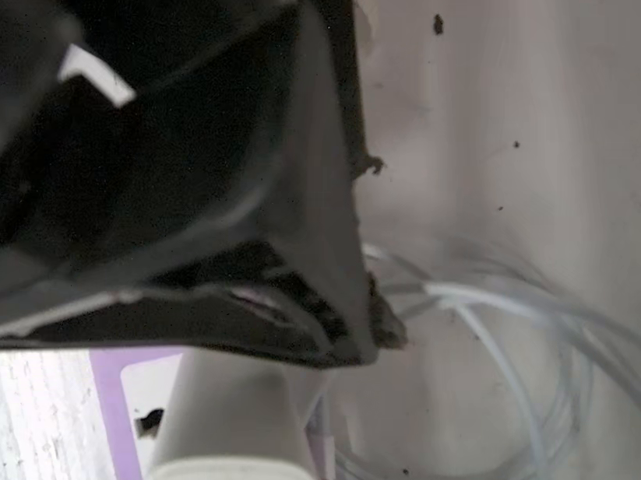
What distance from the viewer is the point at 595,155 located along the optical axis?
18.7cm

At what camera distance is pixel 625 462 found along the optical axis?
0.628 ft

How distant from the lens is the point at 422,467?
18.2 centimetres

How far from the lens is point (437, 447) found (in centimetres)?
18.2

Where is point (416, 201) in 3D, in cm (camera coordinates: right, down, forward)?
(2.9, -1.2, 17.9)

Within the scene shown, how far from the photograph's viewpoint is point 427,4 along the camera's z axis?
6.99 inches

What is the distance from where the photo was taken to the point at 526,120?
0.183 meters

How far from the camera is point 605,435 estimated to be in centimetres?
19.0

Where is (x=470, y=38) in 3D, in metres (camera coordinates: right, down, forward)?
(0.045, -0.060, 0.180)

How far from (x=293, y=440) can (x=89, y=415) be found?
0.118 meters

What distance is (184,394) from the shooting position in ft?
0.306

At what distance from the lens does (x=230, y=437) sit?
7.5 centimetres

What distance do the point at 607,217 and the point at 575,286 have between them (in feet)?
0.076

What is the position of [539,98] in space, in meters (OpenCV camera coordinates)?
(0.067, -0.042, 0.184)

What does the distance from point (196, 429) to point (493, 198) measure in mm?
134
